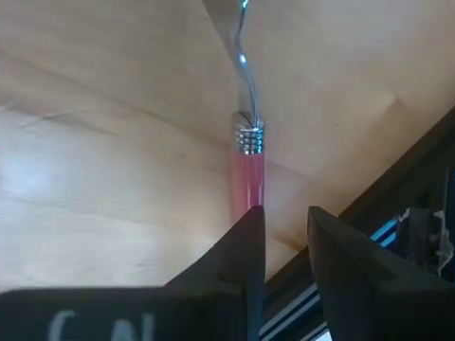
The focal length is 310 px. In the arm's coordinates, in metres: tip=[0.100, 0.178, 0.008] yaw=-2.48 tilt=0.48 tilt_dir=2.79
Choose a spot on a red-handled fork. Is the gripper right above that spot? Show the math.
Red-handled fork: pixel (247, 180)
Going straight down, the gripper lands at: (272, 177)
Error right in the image ≈ -0.011 m
Error up in the image ≈ 0.005 m
Image right, in the arm's axes = (cos(yaw), sin(yaw)) = (cos(-2.48), sin(-2.48)) = (-0.789, -0.614)
Image up, in the arm's axes = (-sin(yaw), cos(yaw)) = (0.614, -0.789)
Move = error right × image right + error up × image up = -0.011 × (-0.789, -0.614) + 0.005 × (0.614, -0.789) = (0.012, 0.003) m
New position = tip + move = (0.100, 0.178) + (0.012, 0.003) = (0.112, 0.181) m
Length of the move = √(0.012² + 0.003²) = 0.012 m
Lined up (within 0.02 m)? 0.012 < 0.02, so yes
